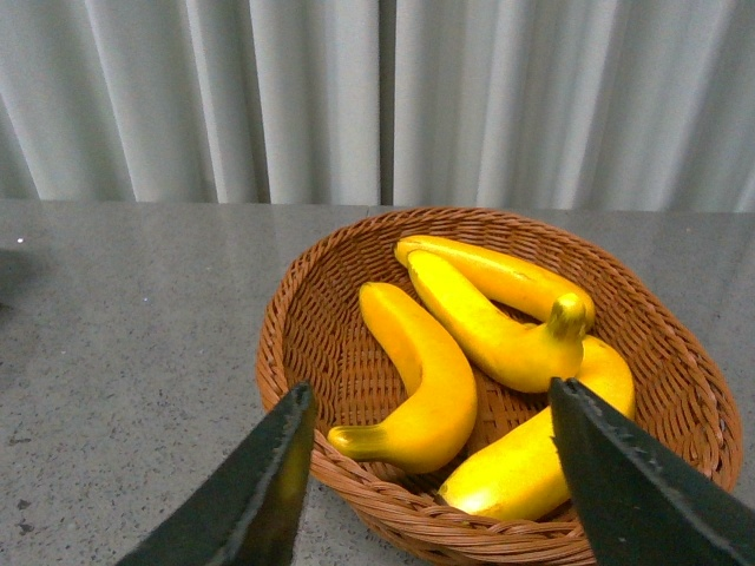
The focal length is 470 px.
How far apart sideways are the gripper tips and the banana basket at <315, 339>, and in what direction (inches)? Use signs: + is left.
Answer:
+2.1
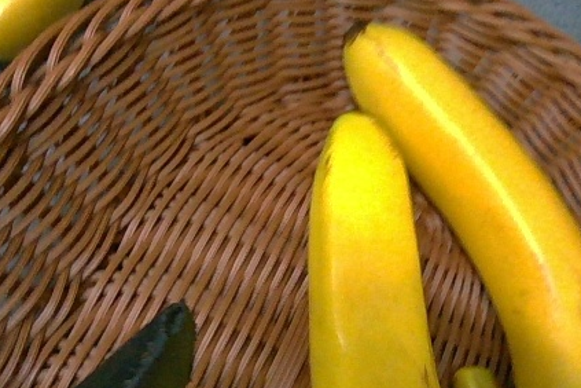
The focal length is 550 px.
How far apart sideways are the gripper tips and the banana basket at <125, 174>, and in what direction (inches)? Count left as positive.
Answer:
+3.4
